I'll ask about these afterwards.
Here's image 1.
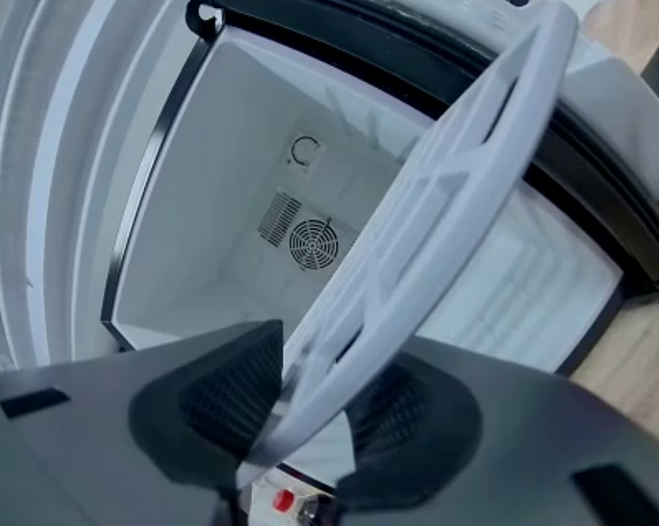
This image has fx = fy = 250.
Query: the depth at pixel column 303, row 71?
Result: about 151 mm
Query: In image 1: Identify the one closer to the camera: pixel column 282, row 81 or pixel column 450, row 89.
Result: pixel column 450, row 89
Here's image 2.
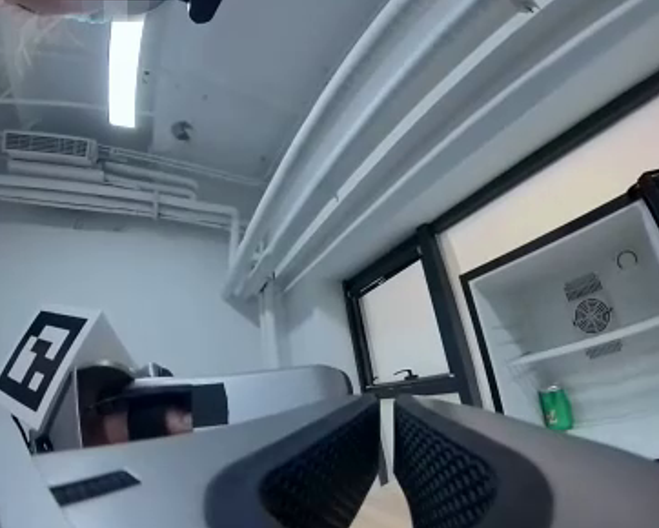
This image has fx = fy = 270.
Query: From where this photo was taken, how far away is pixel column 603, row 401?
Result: about 382 mm
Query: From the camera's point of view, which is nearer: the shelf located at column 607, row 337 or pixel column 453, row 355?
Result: the shelf located at column 607, row 337
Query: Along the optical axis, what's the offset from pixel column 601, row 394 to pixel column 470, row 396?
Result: about 733 mm
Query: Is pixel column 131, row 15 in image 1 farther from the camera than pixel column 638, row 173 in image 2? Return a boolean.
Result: false
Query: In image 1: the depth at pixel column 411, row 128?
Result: about 154 mm
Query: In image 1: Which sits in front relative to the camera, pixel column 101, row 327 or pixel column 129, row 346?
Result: pixel column 129, row 346
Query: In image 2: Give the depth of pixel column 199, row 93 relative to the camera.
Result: about 2011 mm
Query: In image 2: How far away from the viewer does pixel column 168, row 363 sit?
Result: about 2176 mm
